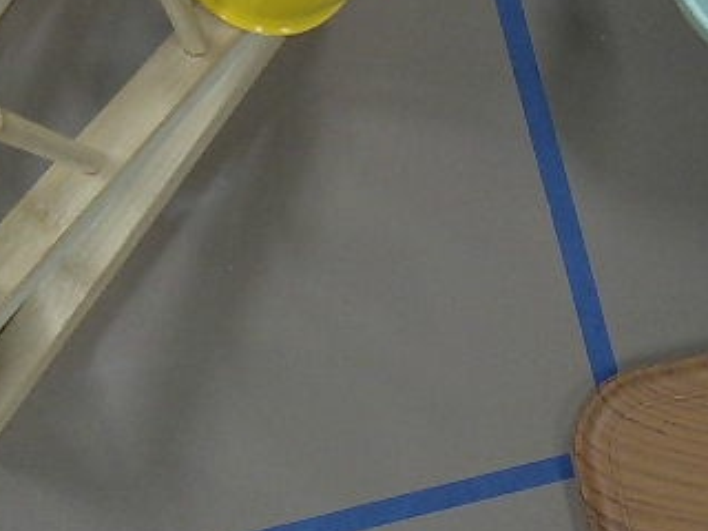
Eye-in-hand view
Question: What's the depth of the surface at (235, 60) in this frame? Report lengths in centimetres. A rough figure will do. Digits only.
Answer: 40

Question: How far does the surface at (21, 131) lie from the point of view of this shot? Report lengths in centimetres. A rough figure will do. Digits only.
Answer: 30

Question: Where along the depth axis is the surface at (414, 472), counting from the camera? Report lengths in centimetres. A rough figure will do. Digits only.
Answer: 41

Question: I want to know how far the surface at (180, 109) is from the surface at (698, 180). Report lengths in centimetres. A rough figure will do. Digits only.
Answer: 20

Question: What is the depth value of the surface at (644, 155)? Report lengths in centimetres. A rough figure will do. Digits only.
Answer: 41

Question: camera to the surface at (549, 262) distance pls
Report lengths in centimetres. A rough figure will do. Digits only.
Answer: 41

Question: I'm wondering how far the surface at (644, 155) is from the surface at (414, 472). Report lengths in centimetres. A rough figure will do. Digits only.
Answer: 16

